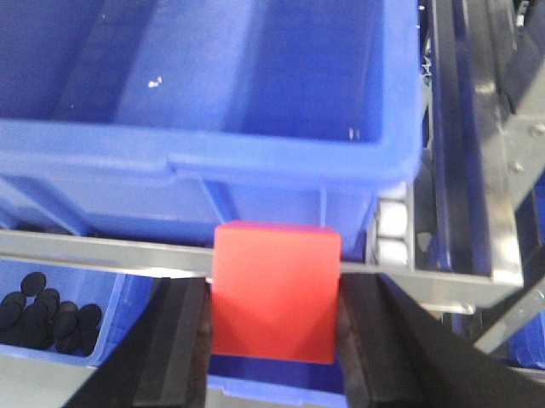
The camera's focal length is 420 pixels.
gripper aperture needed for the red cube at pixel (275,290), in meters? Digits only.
0.033

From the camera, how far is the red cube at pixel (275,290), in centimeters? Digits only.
11.0

